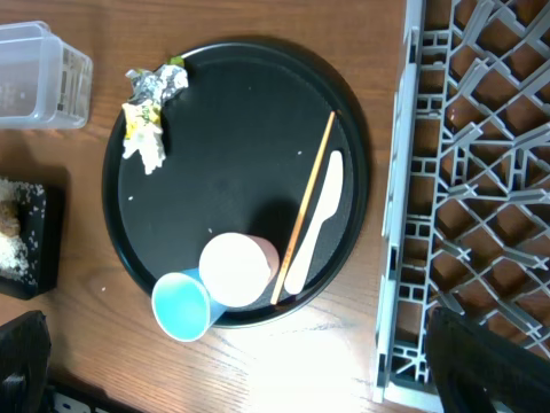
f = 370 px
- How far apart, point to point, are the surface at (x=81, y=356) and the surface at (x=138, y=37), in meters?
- The distance is about 0.490 meters.
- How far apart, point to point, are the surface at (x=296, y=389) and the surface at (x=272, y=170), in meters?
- The distance is about 0.271 meters.
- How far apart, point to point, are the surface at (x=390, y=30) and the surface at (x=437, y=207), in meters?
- The distance is about 0.206 meters.
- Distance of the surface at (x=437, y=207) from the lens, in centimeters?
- 40.8 centimeters.
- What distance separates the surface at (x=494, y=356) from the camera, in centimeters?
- About 7.6 centimeters from the camera.
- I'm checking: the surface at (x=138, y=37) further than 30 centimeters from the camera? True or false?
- true
